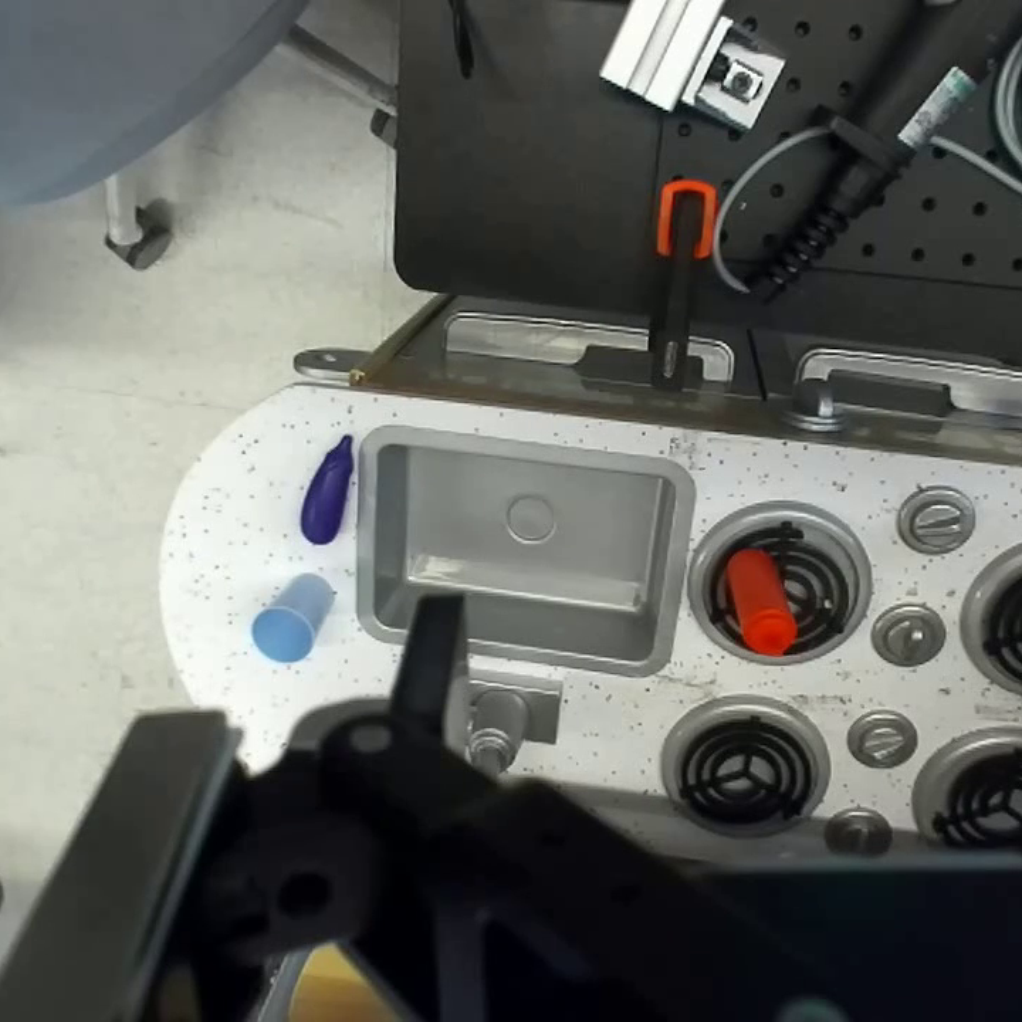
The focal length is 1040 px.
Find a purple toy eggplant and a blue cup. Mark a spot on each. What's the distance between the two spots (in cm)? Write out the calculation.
Purple toy eggplant: at (327, 494), depth ~ 77.6 cm
Blue cup: at (288, 622), depth ~ 76.6 cm
Gap across the image ~ 9.8 cm
Depth gap = 77.6 - 76.6 = 1.0 cm
Total distance = sqrt(gap across the image**2 + depth gap**2) = sqrt(9.8**2 + 1.0**2) = 9.9 cm
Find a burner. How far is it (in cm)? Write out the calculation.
Position in the image: (743, 757)
Edge pixels: (662, 766), (826, 766)
Size in the image = 826 - 662 = 164 px
Actual size ~ 12.9 cm
Depth = focal length * actual size / size in the image = 1040 * 12.9 / 164 = 81.8 cm
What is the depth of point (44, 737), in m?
1.667
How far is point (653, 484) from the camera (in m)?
0.827
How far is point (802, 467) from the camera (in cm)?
74.8
